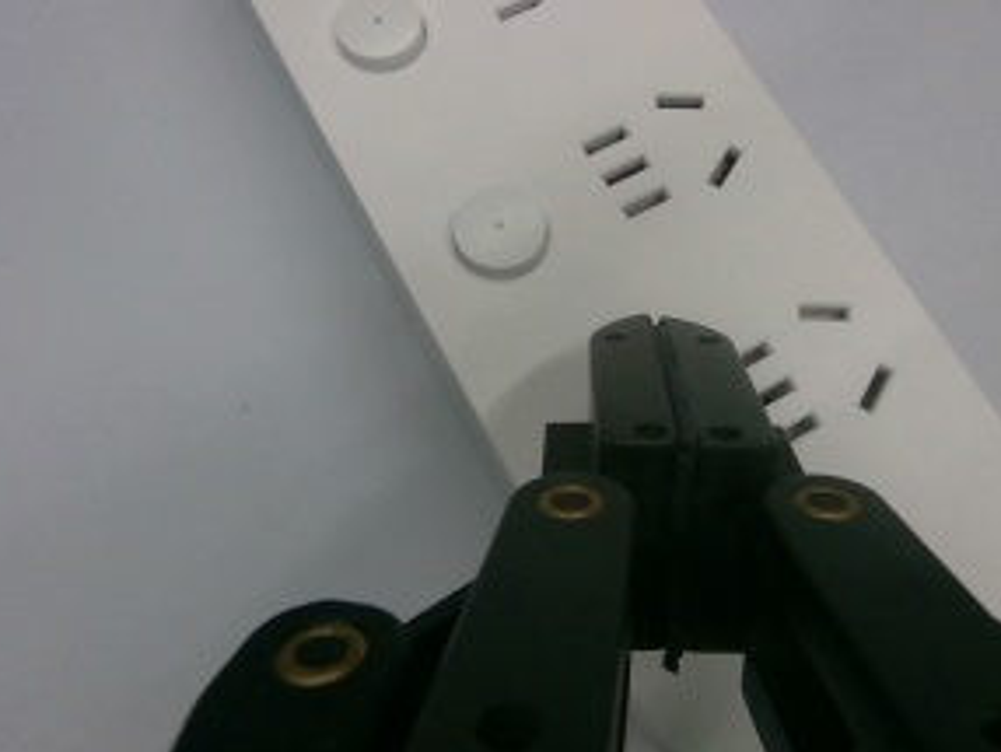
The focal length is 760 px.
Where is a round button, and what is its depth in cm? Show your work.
Location: (502, 229)
Edge pixels: (453, 234), (547, 234)
Size in pixels = 547 - 453 = 94 px
Physical size ≈ 1.4 cm
Depth = focal length × physical size / size in pixels = 760 × 1.4 / 94 = 11.3 cm
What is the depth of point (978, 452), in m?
0.111
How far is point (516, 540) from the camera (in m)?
0.069
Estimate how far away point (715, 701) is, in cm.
9.1
